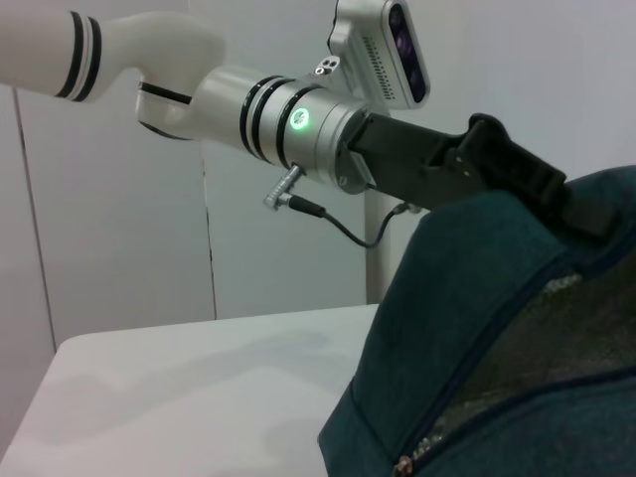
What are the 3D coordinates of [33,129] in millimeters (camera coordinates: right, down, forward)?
(-637, -243, 1328)

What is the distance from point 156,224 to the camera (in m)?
1.418

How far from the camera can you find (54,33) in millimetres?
388

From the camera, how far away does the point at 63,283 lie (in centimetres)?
144.2

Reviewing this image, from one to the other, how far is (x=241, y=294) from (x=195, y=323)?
786mm

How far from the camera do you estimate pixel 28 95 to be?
1309 mm

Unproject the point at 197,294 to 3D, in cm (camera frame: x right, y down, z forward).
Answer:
(-31.4, 13.3, 148.6)

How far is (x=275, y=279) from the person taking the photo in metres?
1.471

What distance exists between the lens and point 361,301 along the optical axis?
1.477 metres

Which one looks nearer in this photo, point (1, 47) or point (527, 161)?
point (527, 161)

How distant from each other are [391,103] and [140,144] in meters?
1.018

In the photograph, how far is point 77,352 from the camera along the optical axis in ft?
2.039

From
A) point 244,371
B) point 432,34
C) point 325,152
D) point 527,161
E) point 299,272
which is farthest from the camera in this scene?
point 299,272

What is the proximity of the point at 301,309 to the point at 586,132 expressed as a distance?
95.9 centimetres

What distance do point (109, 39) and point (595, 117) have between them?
47.7cm

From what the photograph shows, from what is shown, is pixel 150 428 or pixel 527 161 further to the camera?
pixel 150 428

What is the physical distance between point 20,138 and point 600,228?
52.97 inches

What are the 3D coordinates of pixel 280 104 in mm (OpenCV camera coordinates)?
(-29, -89, 396)

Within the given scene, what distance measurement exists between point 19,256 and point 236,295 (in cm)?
50.5

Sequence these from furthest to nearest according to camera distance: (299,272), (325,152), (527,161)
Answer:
(299,272)
(325,152)
(527,161)

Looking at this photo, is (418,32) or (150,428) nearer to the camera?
(150,428)

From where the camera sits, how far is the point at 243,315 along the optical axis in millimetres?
1502

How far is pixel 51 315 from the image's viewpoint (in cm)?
146.1
